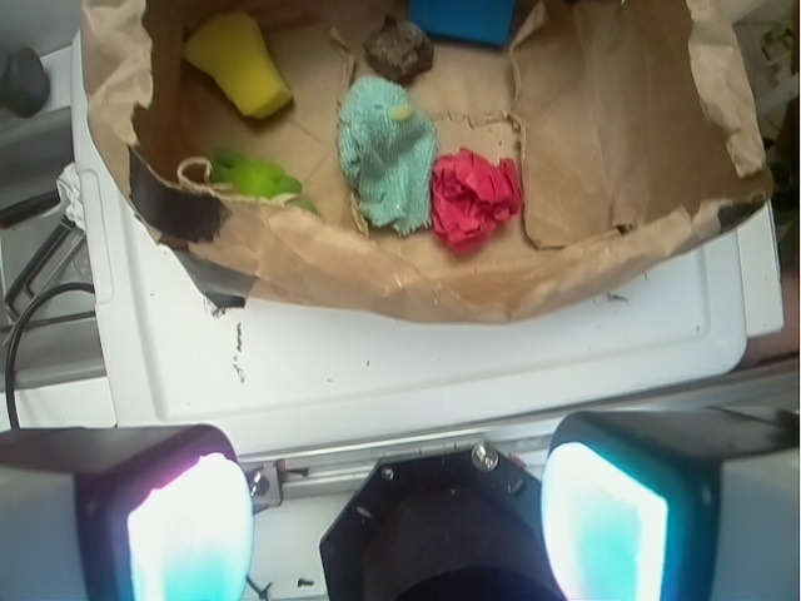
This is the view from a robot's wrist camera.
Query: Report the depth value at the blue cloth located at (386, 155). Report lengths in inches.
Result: 8.6 inches.
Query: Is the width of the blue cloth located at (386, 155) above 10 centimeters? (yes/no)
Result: No.
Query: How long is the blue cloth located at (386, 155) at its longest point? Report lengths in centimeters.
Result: 7.6 centimeters.
